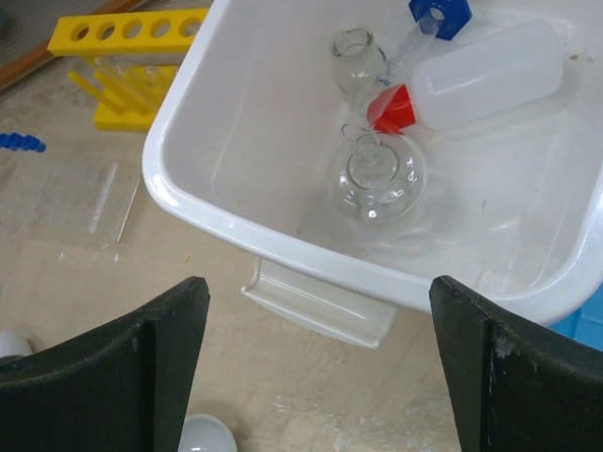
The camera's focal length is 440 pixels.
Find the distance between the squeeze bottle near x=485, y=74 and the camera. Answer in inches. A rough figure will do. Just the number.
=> 13
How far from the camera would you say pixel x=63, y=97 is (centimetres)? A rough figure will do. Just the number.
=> 56
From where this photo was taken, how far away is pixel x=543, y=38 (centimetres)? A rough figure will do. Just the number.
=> 32
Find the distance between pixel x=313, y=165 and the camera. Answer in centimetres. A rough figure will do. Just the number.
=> 40
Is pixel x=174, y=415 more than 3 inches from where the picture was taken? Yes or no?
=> yes
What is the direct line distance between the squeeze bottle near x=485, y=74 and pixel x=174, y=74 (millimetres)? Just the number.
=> 260
